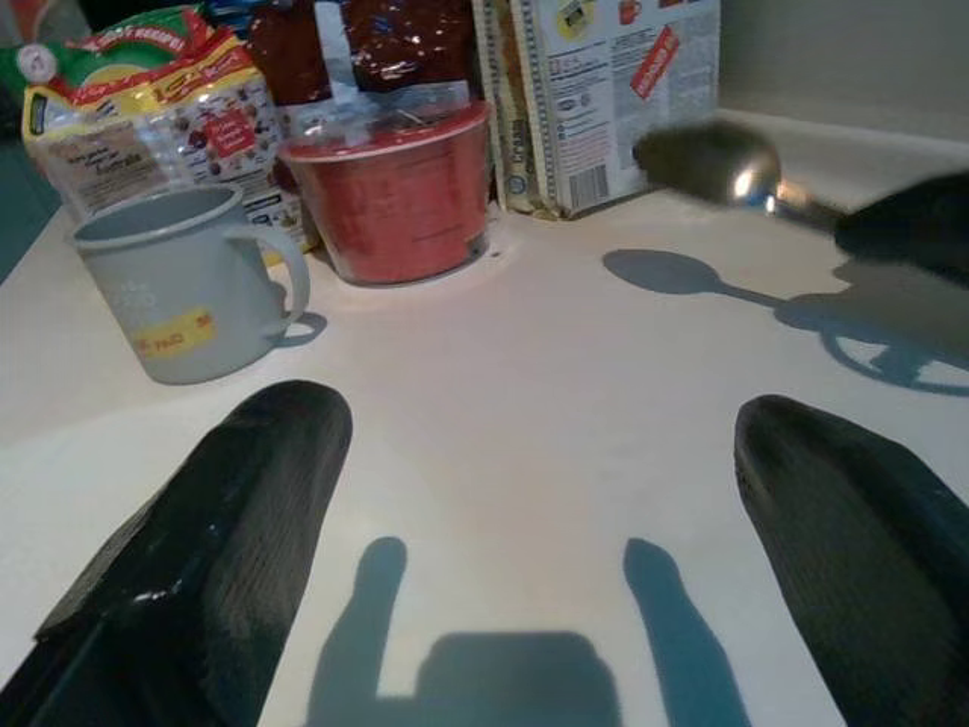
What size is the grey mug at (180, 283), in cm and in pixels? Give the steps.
Actual size ≈ 9.0 cm
Opposite edges: (116, 320), (276, 230)
Size in the image = √((276 − 116)² + (320 − 230)²) = 184 px
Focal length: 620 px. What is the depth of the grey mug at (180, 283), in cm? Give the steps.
Distance from the camera = focal length × actual size / size in the image = 620 × 9.0 / 184 = 30.3 cm
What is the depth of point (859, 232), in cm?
21.4
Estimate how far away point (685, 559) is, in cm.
17.6
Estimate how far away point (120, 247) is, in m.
0.268
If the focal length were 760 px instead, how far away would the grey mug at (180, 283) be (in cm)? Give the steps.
Distance from the camera = focal length × actual size / size in the image = 760 × 9.0 / 184 = 37.2 cm
